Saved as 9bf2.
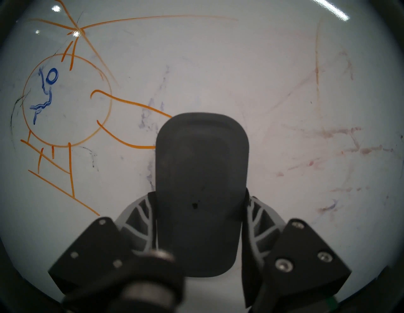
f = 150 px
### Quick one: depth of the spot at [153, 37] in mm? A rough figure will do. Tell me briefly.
106 mm from the camera.

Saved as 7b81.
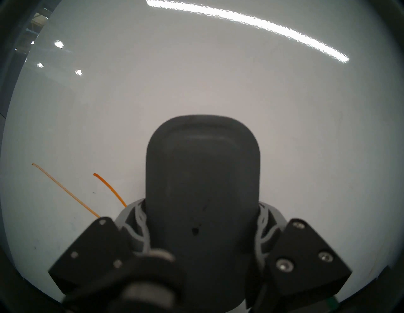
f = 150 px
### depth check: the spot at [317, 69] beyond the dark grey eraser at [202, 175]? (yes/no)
Yes.

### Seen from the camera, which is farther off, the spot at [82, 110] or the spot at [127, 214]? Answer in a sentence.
I'd go with the spot at [82, 110].

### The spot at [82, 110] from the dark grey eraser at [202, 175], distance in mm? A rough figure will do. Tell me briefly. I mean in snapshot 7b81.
Around 221 mm, point to point.

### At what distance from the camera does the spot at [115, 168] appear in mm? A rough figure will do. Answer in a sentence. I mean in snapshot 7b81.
The camera is 212 mm from the spot at [115, 168].

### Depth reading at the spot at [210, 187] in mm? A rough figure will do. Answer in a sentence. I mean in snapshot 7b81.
The camera is 91 mm from the spot at [210, 187].

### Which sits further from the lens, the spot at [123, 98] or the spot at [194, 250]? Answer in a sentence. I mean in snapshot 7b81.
The spot at [123, 98], it's more distant.

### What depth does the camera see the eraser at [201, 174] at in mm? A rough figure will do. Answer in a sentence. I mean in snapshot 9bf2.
I'd say 94 mm.

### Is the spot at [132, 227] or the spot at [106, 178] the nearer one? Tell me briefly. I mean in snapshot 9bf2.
The spot at [132, 227].

